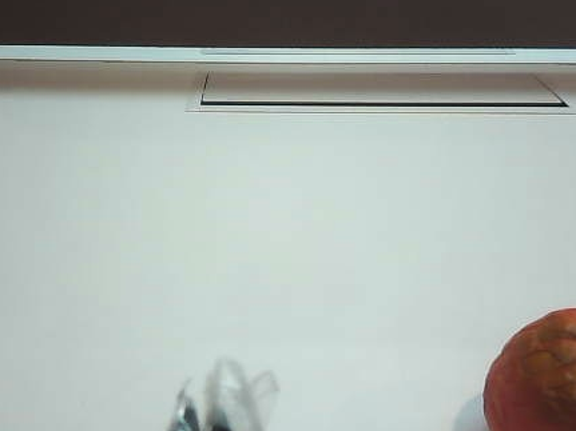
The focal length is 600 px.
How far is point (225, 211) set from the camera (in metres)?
0.441

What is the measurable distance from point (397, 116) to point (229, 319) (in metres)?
0.330

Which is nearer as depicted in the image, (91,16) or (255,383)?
(255,383)

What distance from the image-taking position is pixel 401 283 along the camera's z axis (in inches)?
14.77

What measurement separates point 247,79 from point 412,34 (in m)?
0.204

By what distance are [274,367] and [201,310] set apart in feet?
0.197

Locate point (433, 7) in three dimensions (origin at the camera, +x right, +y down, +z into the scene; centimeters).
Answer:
(16.7, -24.0, 69.8)

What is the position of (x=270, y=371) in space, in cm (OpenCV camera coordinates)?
(-0.9, 7.9, 31.1)

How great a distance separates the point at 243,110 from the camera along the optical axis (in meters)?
0.606

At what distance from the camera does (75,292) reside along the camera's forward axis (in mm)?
357

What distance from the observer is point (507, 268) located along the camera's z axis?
392 mm

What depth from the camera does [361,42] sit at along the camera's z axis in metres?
0.720

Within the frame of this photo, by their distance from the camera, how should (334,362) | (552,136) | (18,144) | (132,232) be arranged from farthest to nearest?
1. (552,136)
2. (18,144)
3. (132,232)
4. (334,362)

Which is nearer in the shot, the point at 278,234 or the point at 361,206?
the point at 278,234

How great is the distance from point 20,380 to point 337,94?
0.449m

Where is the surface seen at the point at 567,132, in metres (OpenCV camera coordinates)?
(0.258, -0.077, 0.574)

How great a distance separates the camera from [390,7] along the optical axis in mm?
696

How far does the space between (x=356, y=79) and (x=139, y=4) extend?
26.3 cm

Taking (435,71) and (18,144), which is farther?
(435,71)

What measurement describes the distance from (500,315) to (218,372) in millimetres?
163

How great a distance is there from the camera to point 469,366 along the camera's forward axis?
320 millimetres

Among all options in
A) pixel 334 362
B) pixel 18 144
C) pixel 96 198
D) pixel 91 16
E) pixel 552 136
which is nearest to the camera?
pixel 334 362

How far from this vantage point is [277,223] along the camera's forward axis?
0.429m
